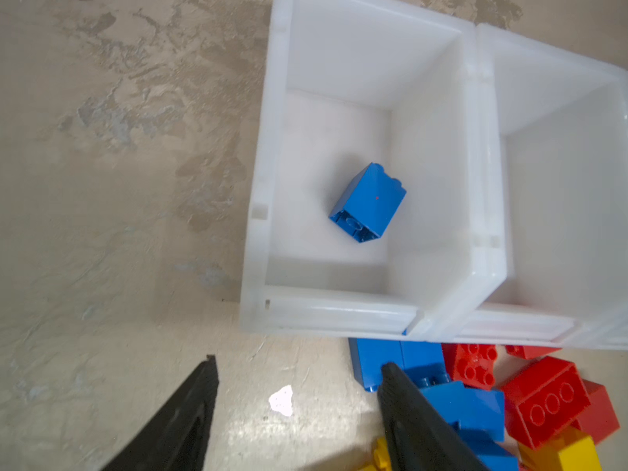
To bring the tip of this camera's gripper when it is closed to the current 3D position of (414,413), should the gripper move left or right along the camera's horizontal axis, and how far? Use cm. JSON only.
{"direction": "right", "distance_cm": 3.1}

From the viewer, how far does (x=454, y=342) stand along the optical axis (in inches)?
7.19

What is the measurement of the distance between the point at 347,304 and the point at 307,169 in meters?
0.100

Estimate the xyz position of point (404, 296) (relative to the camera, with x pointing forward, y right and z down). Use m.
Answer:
(0.186, 0.061, 0.039)

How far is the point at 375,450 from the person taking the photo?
0.189 metres

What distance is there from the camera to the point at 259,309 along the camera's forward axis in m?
0.139

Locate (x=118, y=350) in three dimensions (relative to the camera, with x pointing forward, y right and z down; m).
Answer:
(0.159, -0.121, 0.066)

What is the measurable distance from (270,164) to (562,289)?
0.230m

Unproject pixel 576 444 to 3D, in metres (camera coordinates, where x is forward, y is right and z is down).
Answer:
(0.198, 0.183, 0.137)

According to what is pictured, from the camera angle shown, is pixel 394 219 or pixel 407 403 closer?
pixel 407 403

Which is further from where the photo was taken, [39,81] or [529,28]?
[529,28]

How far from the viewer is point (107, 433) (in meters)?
0.152

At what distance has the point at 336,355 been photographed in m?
0.193

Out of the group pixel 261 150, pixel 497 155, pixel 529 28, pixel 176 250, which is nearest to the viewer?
pixel 261 150

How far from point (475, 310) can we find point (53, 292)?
0.264m

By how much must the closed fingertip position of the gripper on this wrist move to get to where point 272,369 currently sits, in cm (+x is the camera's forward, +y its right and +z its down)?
(8.5, -2.3, 3.6)

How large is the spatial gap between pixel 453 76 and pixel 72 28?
260 millimetres

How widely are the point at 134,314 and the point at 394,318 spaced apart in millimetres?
163

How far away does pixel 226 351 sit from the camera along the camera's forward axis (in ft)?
0.571

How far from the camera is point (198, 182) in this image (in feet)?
0.605

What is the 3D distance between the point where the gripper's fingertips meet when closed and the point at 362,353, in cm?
9.9

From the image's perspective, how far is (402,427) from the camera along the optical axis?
0.078m

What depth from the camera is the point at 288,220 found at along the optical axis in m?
0.194

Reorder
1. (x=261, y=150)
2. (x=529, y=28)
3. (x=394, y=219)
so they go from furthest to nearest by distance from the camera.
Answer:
(x=529, y=28), (x=394, y=219), (x=261, y=150)

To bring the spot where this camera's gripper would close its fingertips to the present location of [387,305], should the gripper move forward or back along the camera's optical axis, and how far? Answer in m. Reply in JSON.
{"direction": "forward", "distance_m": 0.066}

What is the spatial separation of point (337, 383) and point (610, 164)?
0.228 metres

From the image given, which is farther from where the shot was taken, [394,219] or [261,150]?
[394,219]
